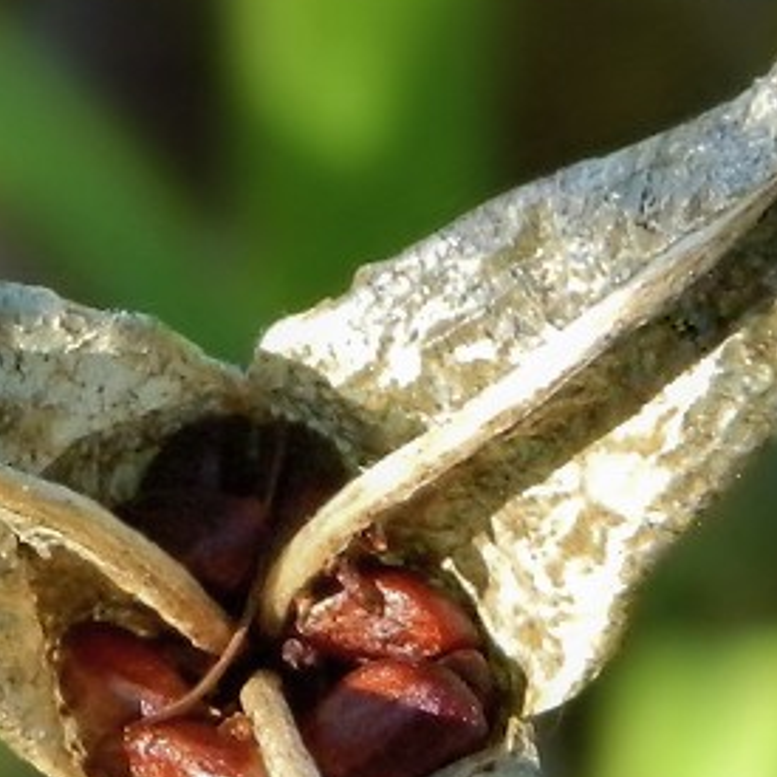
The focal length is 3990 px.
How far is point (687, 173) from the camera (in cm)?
10.2
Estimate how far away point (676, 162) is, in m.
0.103
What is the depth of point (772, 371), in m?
0.105
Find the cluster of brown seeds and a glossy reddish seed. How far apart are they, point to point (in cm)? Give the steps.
Cluster of brown seeds: pixel (329, 654), depth ≈ 11.1 cm
Glossy reddish seed: pixel (391, 727), depth ≈ 10.8 cm
Difference in the image plane ≈ 0.2 cm
Depth difference = 11.1 - 10.8 = 0.3 cm
Straight-line distance = √(difference in the image plane² + depth difference²) = √(0.2² + 0.3²) = 0.4 cm
